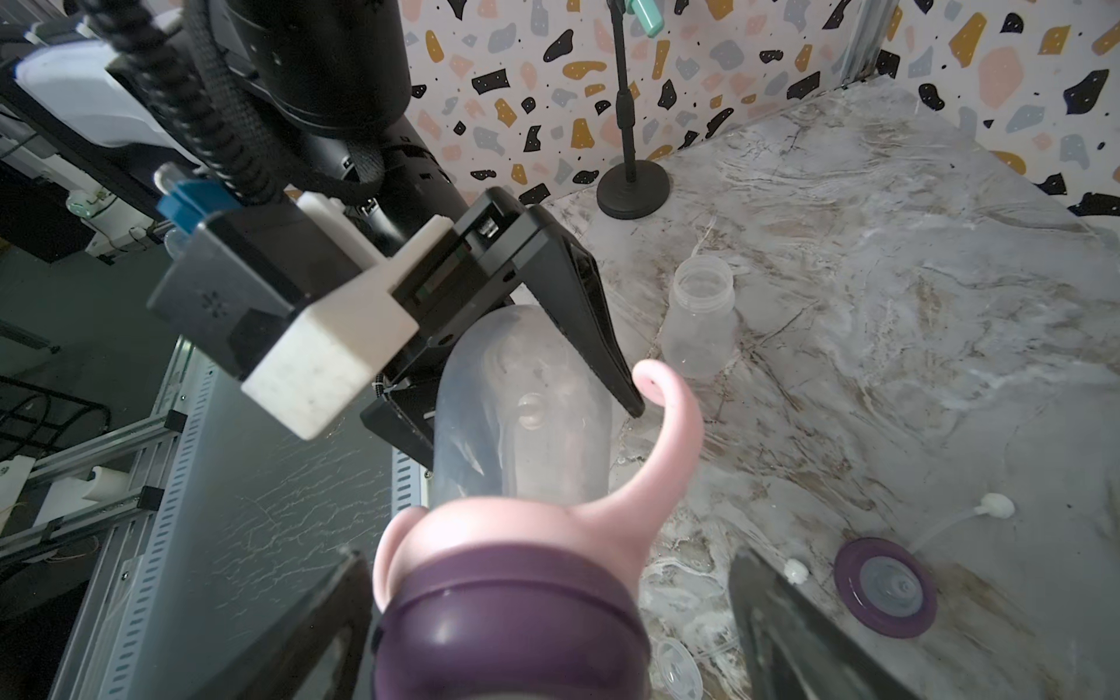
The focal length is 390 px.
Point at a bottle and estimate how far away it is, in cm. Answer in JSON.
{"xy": [697, 331], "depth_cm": 38.5}
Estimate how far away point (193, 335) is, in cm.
8.7
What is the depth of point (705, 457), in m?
0.418
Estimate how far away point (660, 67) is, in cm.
61.6
